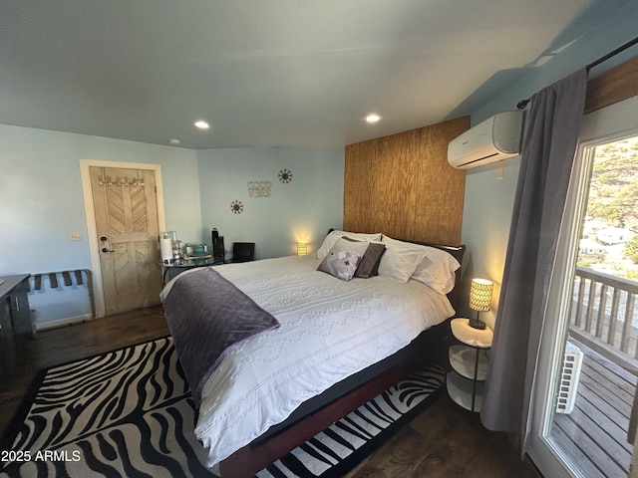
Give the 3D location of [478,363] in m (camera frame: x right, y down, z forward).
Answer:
(1.12, 0.88, 1.72)

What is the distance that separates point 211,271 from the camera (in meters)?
2.47

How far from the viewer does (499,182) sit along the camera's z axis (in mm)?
1894

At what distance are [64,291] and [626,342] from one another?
5.02 m

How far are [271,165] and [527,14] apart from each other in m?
3.21

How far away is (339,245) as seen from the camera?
105 inches

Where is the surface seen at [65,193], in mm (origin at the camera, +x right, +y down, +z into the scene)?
(-3031, -542, 2910)

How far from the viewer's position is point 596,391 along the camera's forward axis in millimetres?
1441

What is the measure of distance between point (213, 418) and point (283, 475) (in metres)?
0.65

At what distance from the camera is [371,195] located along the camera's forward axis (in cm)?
331

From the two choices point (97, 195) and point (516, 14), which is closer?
point (516, 14)

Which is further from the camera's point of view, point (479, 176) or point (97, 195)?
point (97, 195)

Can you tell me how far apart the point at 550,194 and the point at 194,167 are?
162 inches

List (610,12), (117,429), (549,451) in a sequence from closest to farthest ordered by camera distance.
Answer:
1. (610,12)
2. (549,451)
3. (117,429)

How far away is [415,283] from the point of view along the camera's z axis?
2188 millimetres

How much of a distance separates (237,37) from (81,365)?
2992 mm

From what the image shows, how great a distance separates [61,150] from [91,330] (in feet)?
7.01

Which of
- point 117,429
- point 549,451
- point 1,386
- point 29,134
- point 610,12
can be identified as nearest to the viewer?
point 610,12

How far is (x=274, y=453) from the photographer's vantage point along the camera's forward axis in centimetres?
134

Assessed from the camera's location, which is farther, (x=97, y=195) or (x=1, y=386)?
(x=97, y=195)

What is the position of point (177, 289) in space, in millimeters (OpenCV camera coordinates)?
(-1307, 467, 2258)

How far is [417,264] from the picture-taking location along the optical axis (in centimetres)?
224

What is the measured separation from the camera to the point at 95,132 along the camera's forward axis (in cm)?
288
